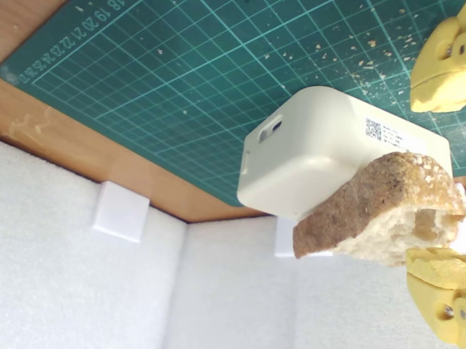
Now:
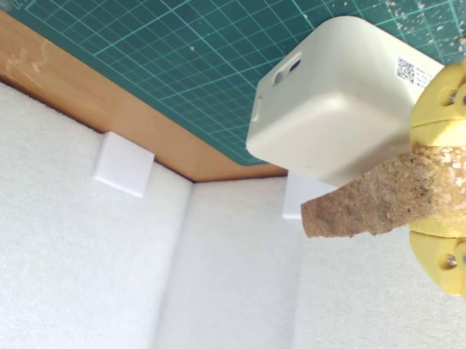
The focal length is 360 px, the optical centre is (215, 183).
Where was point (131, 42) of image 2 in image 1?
[129, 108]
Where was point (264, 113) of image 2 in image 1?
[251, 167]
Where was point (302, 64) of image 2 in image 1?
[283, 125]
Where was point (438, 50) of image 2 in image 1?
[401, 109]
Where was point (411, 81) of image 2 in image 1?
[378, 139]
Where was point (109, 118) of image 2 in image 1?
[106, 170]
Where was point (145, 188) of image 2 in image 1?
[142, 232]
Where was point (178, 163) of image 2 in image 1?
[172, 207]
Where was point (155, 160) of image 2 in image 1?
[150, 205]
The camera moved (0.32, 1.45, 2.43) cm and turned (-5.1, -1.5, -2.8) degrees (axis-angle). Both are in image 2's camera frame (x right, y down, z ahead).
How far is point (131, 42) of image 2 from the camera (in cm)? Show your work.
Same point in image 1: (129, 108)
Lens distortion: small
With the camera's turn undone = (129, 108) rotated by (5.1, 1.5, 2.8) degrees = (142, 70)
Parallax in y = 70 - 42 = 28 px
Pixels from centre = 70 - 183 = -113 px
Depth = (focal length × move down - pixels from centre × move ahead) / parallax = (360 × 1.45 - (-113) × 2.43) / 28 = (522 - (-274.59)) / 28 = 796.59 / 28 = 28.4 cm
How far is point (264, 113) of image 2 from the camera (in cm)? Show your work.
Same point in image 1: (251, 167)
Lens distortion: small
With the camera's turn undone = (251, 167) rotated by (5.1, 1.5, 2.8) degrees = (262, 137)
Parallax in y = 137 - 113 = 24 px
Pixels from centre = 137 - 183 = -46 px
Depth = (focal length × move down - pixels from centre × move ahead) / parallax = (360 × 1.45 - (-46) × 2.43) / 24 = (522 - (-111.78)) / 24 = 633.78 / 24 = 26.4 cm
